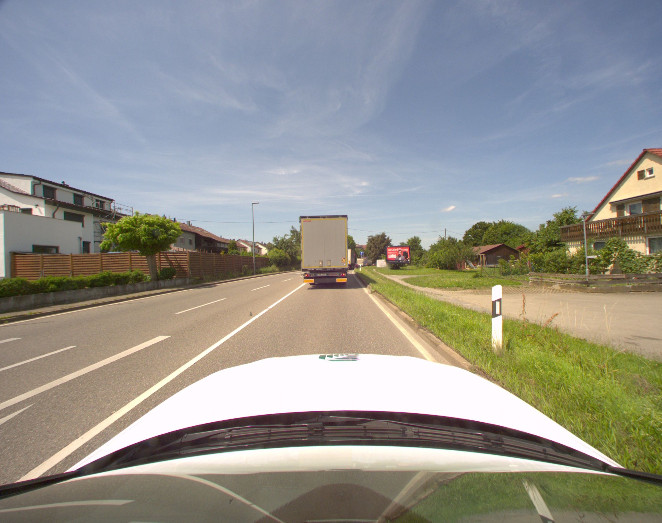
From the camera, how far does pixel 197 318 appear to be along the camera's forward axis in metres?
6.78

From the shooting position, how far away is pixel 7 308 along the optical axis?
778 cm

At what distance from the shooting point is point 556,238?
25105 millimetres

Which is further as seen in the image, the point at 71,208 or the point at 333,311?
the point at 71,208

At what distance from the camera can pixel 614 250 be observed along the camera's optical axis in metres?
17.4

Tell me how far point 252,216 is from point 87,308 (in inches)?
801

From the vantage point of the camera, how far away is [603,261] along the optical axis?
59.1 ft

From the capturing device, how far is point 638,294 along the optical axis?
40.6 feet

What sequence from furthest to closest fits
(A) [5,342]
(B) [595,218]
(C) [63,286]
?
(B) [595,218] > (C) [63,286] > (A) [5,342]

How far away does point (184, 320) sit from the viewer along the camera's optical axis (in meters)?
6.50

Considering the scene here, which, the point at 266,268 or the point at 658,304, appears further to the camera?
the point at 266,268

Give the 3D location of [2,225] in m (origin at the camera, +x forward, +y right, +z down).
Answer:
(15.94, -21.44, -2.20)

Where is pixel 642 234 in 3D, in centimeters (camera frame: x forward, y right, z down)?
(1663, 2062, -167)

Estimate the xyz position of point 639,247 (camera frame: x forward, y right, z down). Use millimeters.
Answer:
(16839, 20644, -849)

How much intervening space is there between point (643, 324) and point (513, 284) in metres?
10.8

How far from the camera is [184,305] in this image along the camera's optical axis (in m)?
9.03

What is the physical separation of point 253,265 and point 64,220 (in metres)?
16.4

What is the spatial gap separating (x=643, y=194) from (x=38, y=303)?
113 feet

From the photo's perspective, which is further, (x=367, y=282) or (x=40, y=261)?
(x=40, y=261)

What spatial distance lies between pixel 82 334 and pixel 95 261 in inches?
588

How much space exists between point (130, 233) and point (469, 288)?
1982 cm

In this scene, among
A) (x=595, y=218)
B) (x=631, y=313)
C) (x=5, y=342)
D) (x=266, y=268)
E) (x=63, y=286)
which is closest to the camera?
(x=5, y=342)

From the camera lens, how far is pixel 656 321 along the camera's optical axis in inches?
290
